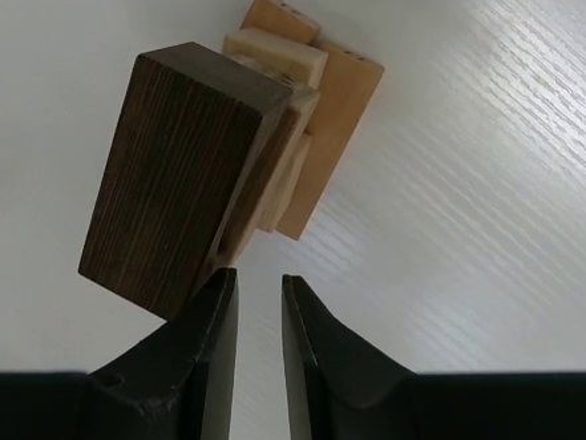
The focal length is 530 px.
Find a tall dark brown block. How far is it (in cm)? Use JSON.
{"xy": [199, 114], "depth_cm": 10.9}
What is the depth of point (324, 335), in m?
0.10
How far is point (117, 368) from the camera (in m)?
0.08
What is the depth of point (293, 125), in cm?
13.3
